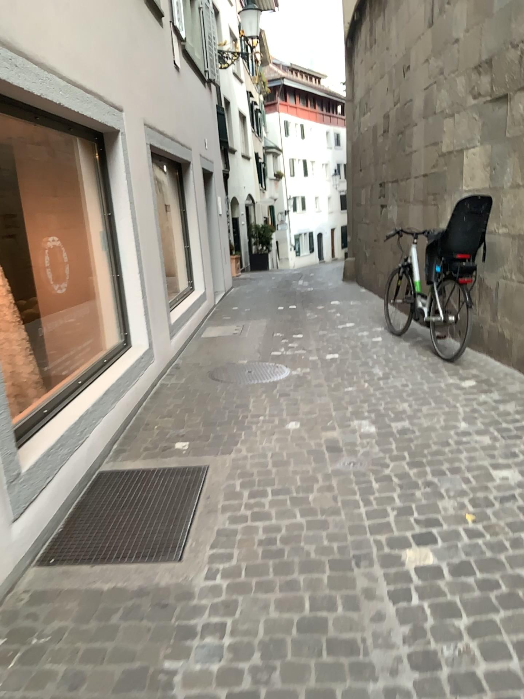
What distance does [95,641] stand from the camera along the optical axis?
81.1 inches

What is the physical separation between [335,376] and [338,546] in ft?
8.13

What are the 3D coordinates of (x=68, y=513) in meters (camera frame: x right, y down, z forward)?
(-0.97, 0.83, 2.93)

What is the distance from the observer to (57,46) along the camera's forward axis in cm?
328

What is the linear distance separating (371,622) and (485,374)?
9.42ft

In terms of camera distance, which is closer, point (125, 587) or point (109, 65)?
point (125, 587)

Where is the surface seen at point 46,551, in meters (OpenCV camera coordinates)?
(-0.97, 0.91, 2.62)

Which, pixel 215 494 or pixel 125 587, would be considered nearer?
pixel 125 587

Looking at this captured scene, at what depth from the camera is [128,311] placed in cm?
484

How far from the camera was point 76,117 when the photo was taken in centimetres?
362

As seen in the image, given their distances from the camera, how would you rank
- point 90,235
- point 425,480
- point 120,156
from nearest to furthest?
point 425,480, point 90,235, point 120,156

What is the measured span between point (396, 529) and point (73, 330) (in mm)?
2351

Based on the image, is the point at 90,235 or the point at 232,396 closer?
the point at 90,235

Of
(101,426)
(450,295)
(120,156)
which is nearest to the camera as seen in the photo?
(101,426)

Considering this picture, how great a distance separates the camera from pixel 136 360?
15.1 ft

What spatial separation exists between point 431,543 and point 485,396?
1847 mm

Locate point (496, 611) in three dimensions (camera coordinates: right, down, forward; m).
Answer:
(0.81, 0.91, 2.04)

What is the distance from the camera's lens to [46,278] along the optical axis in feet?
11.3

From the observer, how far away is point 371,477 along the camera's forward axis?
3061 millimetres

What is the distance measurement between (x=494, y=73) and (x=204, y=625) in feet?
14.6

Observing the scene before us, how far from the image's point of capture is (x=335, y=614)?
2102mm

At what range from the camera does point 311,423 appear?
393 centimetres

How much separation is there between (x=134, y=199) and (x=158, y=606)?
328 centimetres
